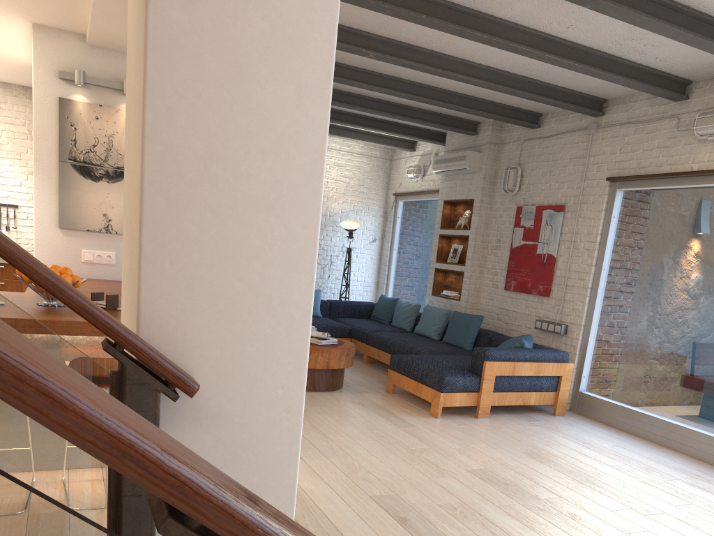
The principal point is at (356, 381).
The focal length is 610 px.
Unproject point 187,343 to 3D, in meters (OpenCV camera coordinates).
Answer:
(-0.42, -0.09, 1.52)

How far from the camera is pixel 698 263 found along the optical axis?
509 centimetres

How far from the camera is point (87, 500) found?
1445 millimetres

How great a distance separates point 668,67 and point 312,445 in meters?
4.05

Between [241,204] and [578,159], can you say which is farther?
[578,159]

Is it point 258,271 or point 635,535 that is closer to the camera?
point 258,271

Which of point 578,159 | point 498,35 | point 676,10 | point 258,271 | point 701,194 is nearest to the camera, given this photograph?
point 258,271

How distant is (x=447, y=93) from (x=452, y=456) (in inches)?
151

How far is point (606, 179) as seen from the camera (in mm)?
5782

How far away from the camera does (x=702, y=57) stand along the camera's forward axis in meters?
4.50

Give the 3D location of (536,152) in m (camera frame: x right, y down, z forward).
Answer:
(1.98, -2.52, 6.70)

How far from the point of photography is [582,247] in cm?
610

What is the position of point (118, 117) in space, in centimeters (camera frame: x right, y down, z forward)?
(-196, -216, 498)

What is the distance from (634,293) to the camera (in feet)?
18.6

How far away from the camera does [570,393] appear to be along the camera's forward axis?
6.26 metres

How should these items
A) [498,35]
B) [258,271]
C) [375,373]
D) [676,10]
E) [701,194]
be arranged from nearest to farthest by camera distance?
[258,271]
[676,10]
[498,35]
[701,194]
[375,373]

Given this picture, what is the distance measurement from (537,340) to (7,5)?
18.1 ft

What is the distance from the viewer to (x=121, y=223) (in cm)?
517

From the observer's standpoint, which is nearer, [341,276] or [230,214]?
[230,214]

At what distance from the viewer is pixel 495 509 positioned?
11.7 feet

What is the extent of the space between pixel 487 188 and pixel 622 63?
2633 millimetres

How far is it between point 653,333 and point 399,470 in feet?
9.72

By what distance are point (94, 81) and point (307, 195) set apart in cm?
426
